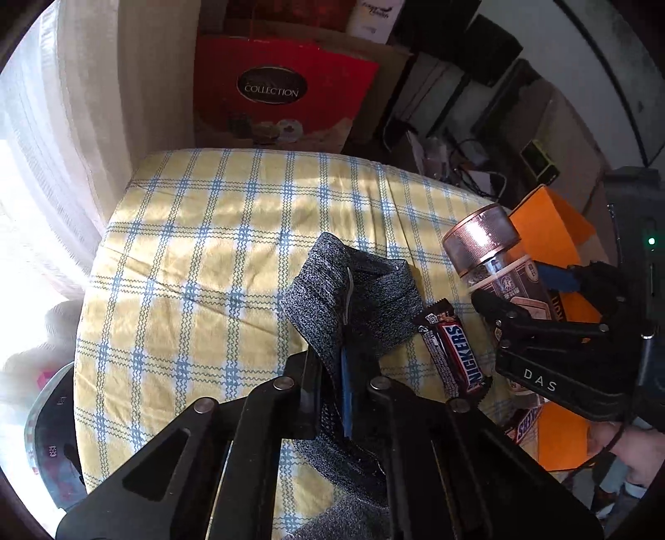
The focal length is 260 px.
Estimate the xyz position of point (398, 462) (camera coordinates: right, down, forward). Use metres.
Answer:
(0.016, 0.045, 0.045)

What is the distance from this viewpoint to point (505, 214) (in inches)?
6.18

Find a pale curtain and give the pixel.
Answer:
[62, 137]

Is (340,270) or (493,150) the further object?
(493,150)

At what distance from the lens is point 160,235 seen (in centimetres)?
15.1

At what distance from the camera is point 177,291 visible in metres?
0.138

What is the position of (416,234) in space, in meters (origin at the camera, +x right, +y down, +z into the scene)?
(0.077, -0.030, 0.219)

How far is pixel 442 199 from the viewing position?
257mm

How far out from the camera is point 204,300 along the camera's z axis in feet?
0.463

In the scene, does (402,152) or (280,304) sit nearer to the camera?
(280,304)

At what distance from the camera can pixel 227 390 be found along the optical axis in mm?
121

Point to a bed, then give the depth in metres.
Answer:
(216, 232), 0.164 metres

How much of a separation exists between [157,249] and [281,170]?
0.118 m

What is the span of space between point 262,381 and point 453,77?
100.6 centimetres

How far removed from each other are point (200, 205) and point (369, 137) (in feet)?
1.701

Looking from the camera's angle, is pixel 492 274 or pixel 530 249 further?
pixel 530 249

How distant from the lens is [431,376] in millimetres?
157

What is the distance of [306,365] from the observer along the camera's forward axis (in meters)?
0.093

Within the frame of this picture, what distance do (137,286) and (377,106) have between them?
22.19 inches
